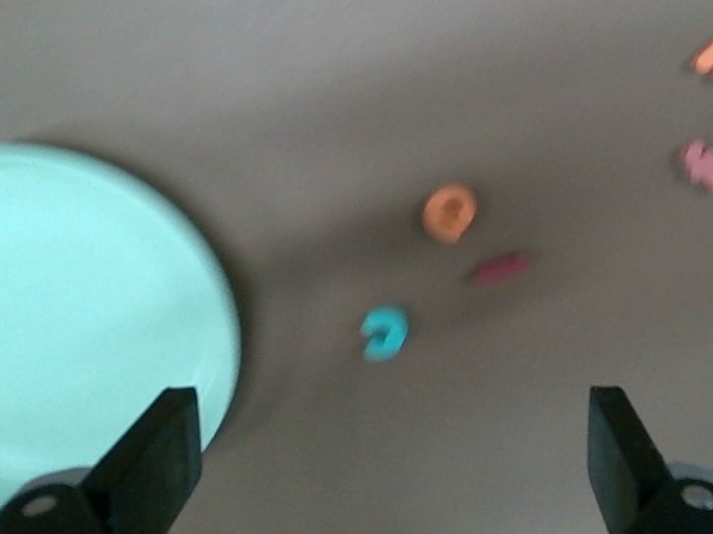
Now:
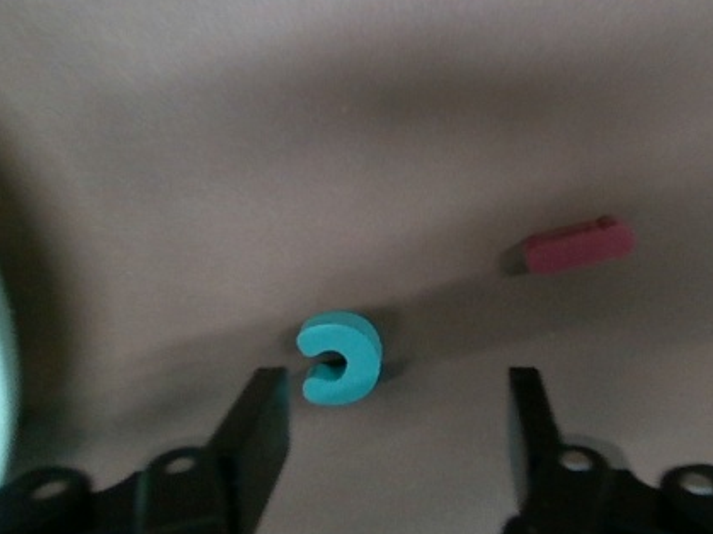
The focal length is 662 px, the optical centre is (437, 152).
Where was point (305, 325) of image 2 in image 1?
[366, 317]
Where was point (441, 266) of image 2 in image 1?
[433, 282]
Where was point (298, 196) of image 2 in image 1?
[361, 252]
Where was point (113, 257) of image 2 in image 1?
[268, 288]
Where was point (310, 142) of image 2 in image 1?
[366, 225]
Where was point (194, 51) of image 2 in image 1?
[310, 185]
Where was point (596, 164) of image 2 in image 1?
[506, 228]
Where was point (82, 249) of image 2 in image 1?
[253, 285]
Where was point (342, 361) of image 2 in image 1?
[385, 334]
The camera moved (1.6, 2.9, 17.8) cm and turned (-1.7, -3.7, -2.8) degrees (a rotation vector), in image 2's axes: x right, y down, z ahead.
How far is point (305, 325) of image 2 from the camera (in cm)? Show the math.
In image 1: (366, 317)
Lens distortion: small
Corrected for the turn = (366, 317) rotated by (1.7, 3.7, 2.8) degrees = (402, 293)
Shift in x = 402 − 305 = 97 px
Pixels from centre = 402 − 437 = -35 px
Depth = (focal length × move right − pixels from centre × move ahead) ÷ shift = (662 × 1.6 − (-35) × 17.8) ÷ 97 = (1059.2 − (-623)) ÷ 97 = 1682.2 ÷ 97 = 17.3 cm
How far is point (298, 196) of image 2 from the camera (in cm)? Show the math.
In image 1: (361, 252)
Lens distortion: small
Corrected for the turn = (361, 252) rotated by (1.7, 3.7, 2.8) degrees = (400, 229)
Shift in x = 400 − 298 = 102 px
Pixels from centre = 400 − 437 = -37 px
Depth = (focal length × move right − pixels from centre × move ahead) ÷ shift = (662 × 1.6 − (-37) × 17.8) ÷ 102 = (1059.2 − (-658.6)) ÷ 102 = 1717.8 ÷ 102 = 16.8 cm
